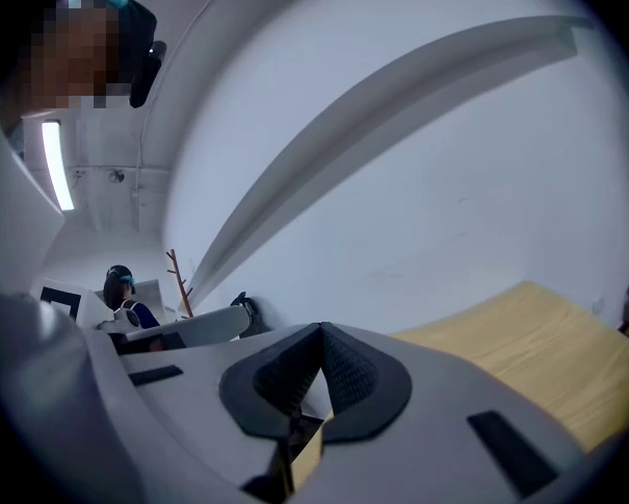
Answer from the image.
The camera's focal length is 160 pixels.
(1) Which is at less depth: the spot at 228,141 or the spot at 245,254?
(A) the spot at 228,141 (B) the spot at 245,254
Solution: (A) the spot at 228,141
(2) In this picture, how far from the camera is the spot at 269,180?
(A) 15.2 inches (B) 23.4 inches
Solution: (B) 23.4 inches
(3) How far from the camera would you say the spot at 277,110 is?
(A) 16.6 inches (B) 23.7 inches
Solution: (A) 16.6 inches
(4) Of the two, the spot at 457,302 and the spot at 224,281, which one is farther back?
(A) the spot at 457,302 (B) the spot at 224,281
Solution: (B) the spot at 224,281
